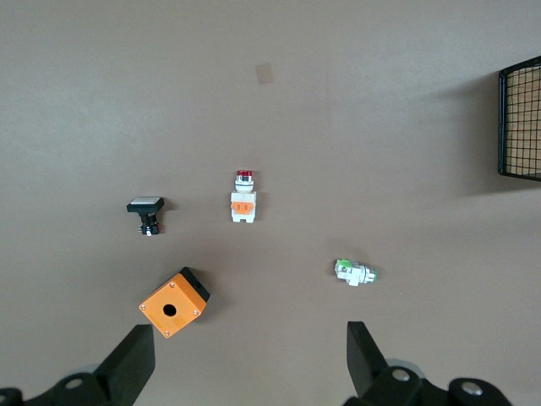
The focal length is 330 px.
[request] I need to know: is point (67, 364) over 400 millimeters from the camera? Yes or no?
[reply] yes
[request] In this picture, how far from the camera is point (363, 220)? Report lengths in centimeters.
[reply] It's about 54.1 centimeters away.
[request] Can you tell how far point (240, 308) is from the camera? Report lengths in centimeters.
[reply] Approximately 58.6 centimeters.
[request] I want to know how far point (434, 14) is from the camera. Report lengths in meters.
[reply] Approximately 0.474 meters.
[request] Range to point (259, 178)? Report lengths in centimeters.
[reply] I'd say 53.5 centimeters.
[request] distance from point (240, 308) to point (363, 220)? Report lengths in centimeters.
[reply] Just about 26.6 centimeters.
